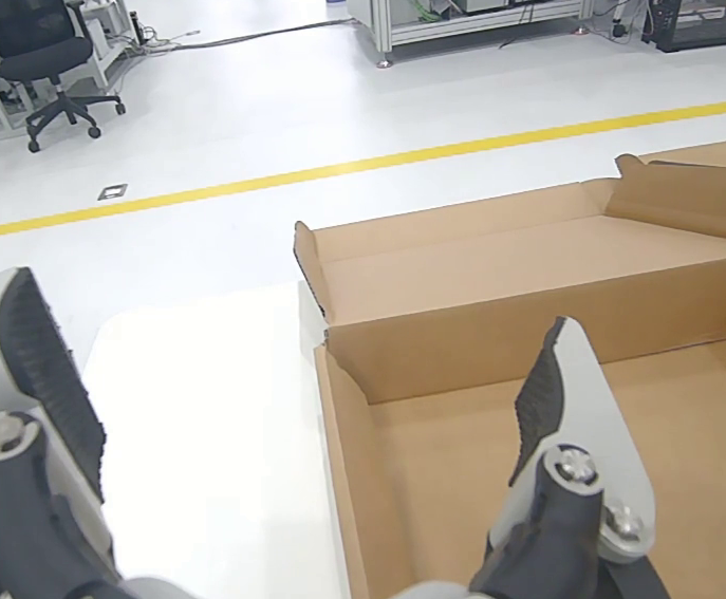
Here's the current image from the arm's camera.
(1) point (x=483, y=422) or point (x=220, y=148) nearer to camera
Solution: point (x=483, y=422)
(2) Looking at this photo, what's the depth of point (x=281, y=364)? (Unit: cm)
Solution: 42.2
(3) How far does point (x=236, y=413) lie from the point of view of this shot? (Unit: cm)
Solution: 38.3
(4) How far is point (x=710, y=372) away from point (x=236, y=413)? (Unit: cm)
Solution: 33.6
